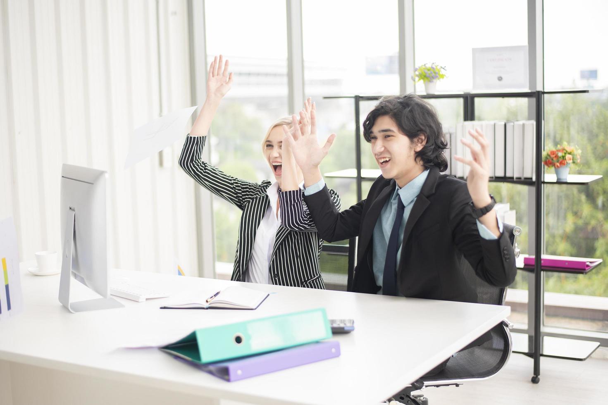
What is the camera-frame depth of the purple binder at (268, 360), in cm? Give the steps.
Edge pixels: (180, 360), (339, 343)
Real size parallel to the image plane ≈ 36.7 cm
Size in pixels = √((339 − 180)² + (360 − 343)²) = 160 px
Focal length ≈ 640 px
Distance = focal length × real size / size in pixels = 640 × 36.7 / 160 = 146.8 cm
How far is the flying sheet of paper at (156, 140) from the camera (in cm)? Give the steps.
Edge pixels: (124, 167), (197, 106)
Real size parallel to the image plane ≈ 32.2 cm
Size in pixels = √((197 − 124)² + (167 − 106)²) = 95 px
Distance = focal length × real size / size in pixels = 640 × 32.2 / 95 = 216.9 cm
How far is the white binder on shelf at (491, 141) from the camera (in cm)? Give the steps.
Edge pixels: (489, 121), (489, 176)
Real size parallel to the image plane ≈ 29.3 cm
Size in pixels = 176 − 121 = 55 px
Distance = focal length × real size / size in pixels = 640 × 29.3 / 55 = 340.9 cm
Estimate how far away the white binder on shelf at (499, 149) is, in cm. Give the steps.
Edge pixels: (499, 121), (499, 177)
Real size parallel to the image plane ≈ 29.1 cm
Size in pixels = 177 − 121 = 56 px
Distance = focal length × real size / size in pixels = 640 × 29.1 / 56 = 332.6 cm
